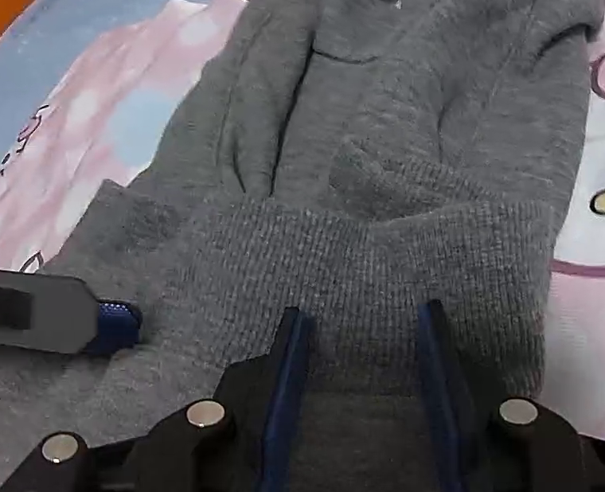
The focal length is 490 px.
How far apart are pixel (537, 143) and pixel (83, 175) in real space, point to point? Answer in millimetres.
approximately 330 mm
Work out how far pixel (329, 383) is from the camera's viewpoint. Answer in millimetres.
approximately 121 mm
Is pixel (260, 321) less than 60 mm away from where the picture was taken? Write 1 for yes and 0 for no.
0
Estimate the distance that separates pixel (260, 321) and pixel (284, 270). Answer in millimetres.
approximately 15 mm
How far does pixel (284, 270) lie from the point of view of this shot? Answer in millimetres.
approximately 135 mm
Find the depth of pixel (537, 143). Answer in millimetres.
approximately 162 mm
